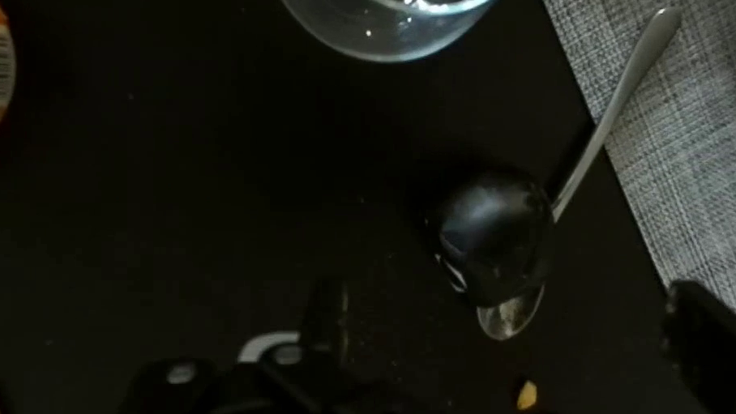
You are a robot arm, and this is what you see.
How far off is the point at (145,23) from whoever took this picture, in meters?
0.253 m
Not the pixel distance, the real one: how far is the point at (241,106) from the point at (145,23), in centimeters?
5.0 cm
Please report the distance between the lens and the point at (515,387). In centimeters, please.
31.0 cm
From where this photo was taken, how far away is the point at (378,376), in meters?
0.299 m
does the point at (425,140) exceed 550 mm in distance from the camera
no
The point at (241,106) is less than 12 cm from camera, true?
no
